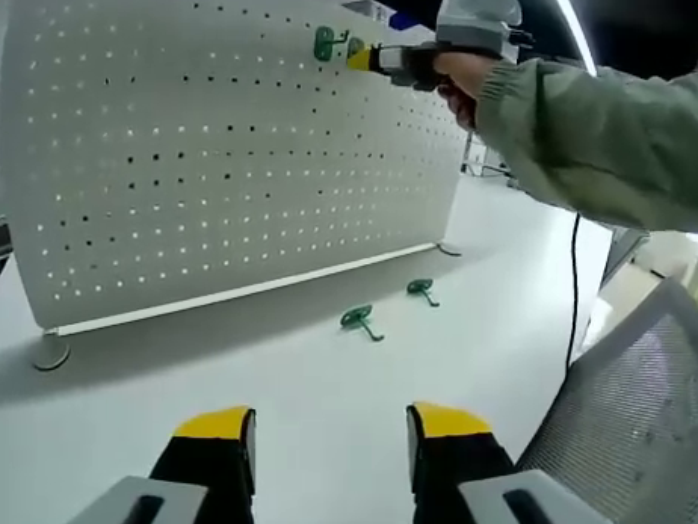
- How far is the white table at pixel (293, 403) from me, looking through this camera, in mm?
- 254 millimeters
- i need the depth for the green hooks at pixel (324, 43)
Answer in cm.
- 30.9 centimeters
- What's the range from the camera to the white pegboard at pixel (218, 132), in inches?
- 11.2 inches
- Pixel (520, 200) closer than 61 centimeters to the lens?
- No
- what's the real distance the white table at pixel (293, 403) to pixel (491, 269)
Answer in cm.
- 48.7 centimeters
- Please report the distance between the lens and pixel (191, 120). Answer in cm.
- 25.9 centimeters
